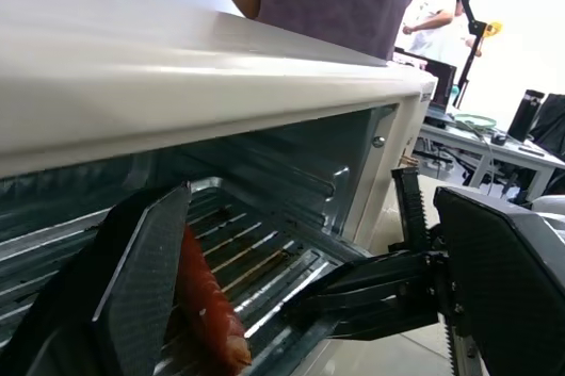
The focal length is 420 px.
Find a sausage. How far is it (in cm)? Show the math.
Location: (215, 324)
Opposite edges: (185, 313), (223, 293)
Size in pixels = sqrt((223 - 185)^2 + (313 - 293)^2) = 43 px
True size ≈ 2.1 cm
Distance from the camera = focal length * true size / size in pixels = 420 * 2.1 / 43 = 20.5 cm
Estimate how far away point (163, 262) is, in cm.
8.2
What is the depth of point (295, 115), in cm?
14.3
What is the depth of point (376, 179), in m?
0.297
